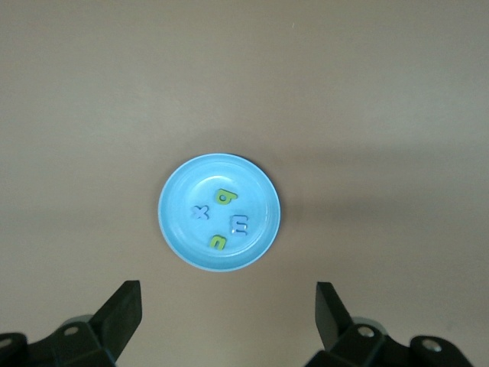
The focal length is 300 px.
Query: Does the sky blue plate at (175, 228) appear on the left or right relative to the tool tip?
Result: left
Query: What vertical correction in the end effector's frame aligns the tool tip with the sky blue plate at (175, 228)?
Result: 4.0 centimetres down.
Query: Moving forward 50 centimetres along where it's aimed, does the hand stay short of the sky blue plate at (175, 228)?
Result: No.
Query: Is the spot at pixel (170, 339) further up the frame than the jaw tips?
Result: No.
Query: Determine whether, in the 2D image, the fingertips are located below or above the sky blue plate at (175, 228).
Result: Below.
